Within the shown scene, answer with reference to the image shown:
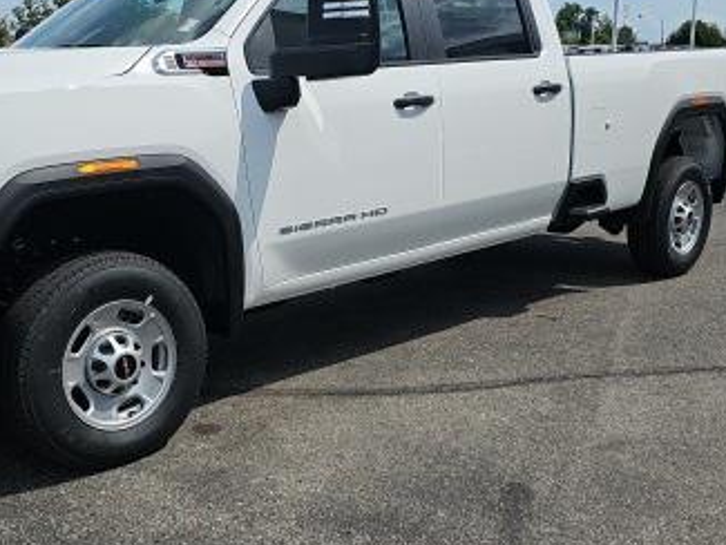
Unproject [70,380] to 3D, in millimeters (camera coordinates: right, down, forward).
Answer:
(-1084, 401, 4020)

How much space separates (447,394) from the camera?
5.16 meters

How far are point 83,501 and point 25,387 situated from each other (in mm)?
478

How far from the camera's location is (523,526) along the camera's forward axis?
12.3 ft

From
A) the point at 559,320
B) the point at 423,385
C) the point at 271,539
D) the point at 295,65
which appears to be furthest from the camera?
the point at 559,320

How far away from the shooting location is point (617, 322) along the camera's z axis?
647 centimetres

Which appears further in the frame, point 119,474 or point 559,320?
point 559,320

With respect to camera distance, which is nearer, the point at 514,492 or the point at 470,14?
the point at 514,492

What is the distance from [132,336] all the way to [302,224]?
936mm

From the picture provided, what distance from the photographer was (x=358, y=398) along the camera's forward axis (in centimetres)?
512

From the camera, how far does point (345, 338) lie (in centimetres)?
620

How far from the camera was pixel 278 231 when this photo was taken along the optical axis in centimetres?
463

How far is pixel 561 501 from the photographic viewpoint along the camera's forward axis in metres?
3.94

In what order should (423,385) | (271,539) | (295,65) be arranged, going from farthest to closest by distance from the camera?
(423,385)
(295,65)
(271,539)

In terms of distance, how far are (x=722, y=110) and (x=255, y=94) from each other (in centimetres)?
445

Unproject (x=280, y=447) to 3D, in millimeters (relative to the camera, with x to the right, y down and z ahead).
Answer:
(-341, 724, 4500)

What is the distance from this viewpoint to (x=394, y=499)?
3.97 meters

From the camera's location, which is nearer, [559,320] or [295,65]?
[295,65]

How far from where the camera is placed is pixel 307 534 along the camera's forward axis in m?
3.69

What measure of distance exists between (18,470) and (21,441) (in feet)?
0.88

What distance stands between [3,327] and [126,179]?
69cm

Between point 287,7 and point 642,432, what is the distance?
2.33 m

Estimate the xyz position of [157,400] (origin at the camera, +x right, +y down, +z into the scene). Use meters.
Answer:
(-0.81, 0.51, 4.30)
